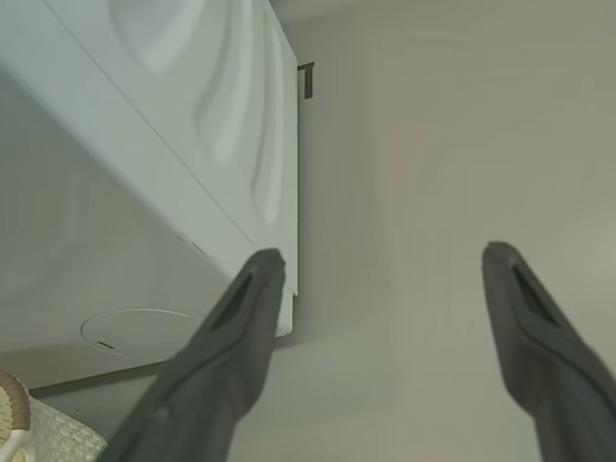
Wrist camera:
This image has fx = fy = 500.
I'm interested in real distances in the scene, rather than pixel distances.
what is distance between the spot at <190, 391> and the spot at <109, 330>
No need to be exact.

41 centimeters

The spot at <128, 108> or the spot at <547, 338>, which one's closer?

the spot at <547, 338>

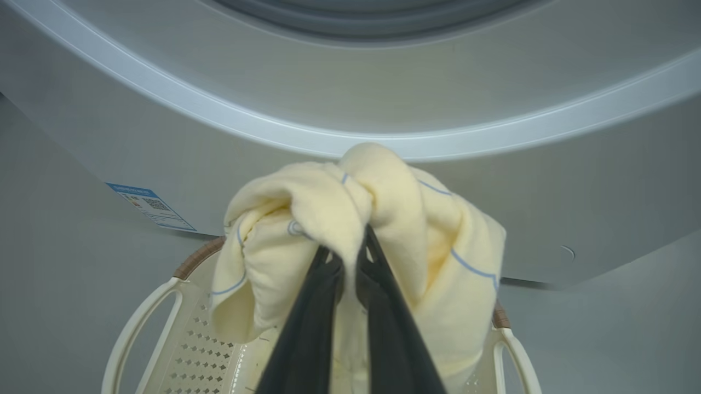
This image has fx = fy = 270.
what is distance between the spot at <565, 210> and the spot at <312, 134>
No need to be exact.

21 centimeters

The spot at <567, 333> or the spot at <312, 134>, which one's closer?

the spot at <312, 134>

